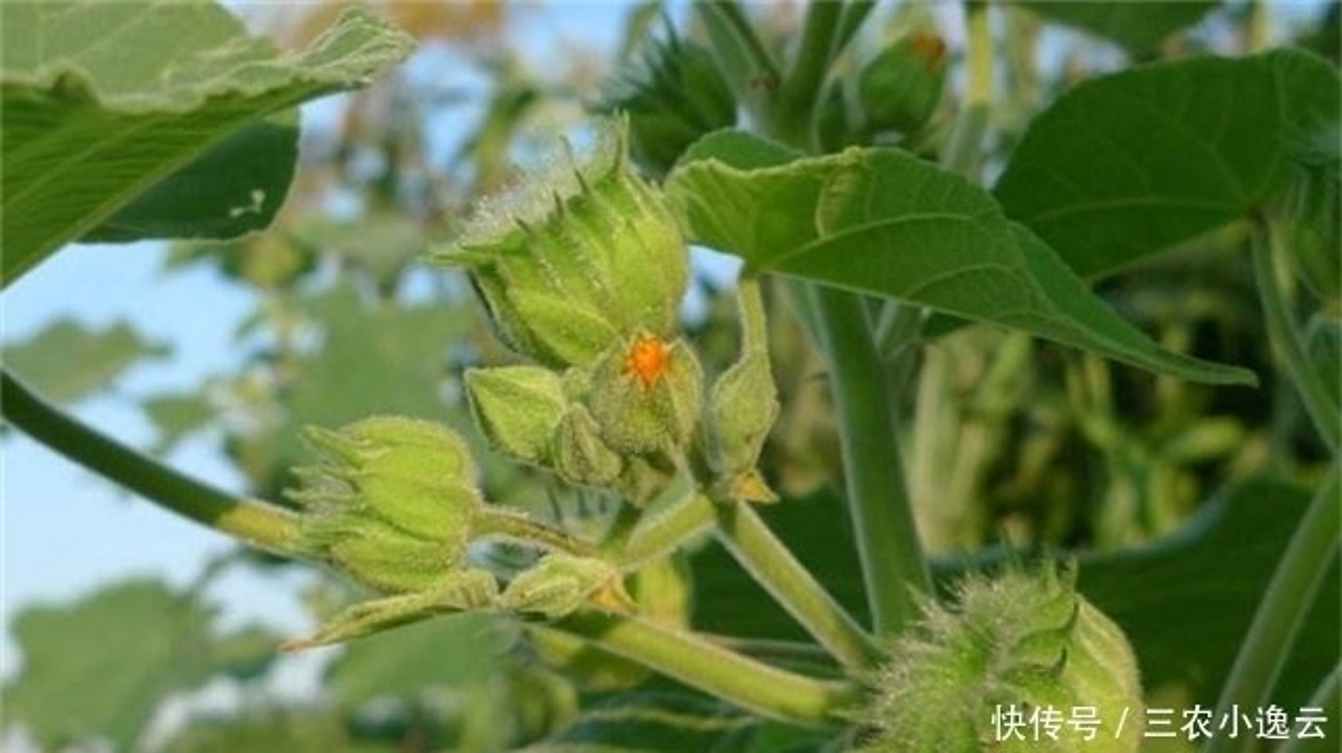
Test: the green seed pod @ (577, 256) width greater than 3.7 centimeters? no
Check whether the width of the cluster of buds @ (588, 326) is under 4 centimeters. yes
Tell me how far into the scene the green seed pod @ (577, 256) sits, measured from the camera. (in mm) about 319 millimeters
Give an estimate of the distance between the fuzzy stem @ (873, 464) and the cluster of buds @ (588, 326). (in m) about 0.052 meters
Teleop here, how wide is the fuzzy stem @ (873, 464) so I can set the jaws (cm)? about 0.5 centimeters
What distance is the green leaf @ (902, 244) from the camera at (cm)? about 32.5 centimeters
